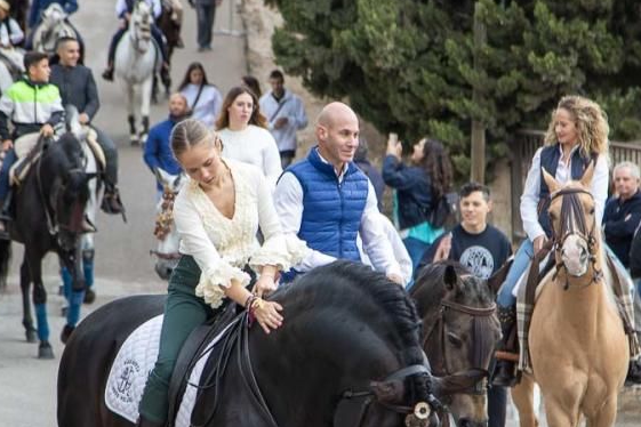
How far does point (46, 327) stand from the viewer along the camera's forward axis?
15738 millimetres

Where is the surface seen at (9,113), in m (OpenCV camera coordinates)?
(-3.60, -1.16, 17.47)

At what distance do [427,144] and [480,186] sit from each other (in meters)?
2.17

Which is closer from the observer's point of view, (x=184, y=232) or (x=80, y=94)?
(x=184, y=232)

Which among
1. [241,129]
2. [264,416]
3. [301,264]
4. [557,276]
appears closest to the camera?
[264,416]

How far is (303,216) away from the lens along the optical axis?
8.61 metres

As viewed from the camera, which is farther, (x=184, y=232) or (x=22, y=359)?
(x=22, y=359)

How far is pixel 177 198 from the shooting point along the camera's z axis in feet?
23.7

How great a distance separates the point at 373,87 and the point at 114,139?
9899mm

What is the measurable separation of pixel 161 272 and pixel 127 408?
8145 millimetres

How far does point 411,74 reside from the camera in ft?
59.2

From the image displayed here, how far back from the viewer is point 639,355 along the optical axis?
415 inches

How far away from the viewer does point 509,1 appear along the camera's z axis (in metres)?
18.6

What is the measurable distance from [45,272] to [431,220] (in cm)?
766

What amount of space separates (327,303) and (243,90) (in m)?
8.23

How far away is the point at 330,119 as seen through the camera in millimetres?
8494

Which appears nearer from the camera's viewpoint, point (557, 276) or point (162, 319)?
point (162, 319)

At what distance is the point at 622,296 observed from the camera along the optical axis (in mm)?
10295

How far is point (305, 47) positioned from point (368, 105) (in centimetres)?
108

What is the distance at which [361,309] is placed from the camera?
630 cm

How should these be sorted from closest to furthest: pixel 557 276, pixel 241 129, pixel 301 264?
pixel 301 264, pixel 557 276, pixel 241 129

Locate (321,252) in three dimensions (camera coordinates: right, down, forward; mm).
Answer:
(6, 223, 8539)

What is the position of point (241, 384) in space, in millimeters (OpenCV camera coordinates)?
(-353, 765, 6744)
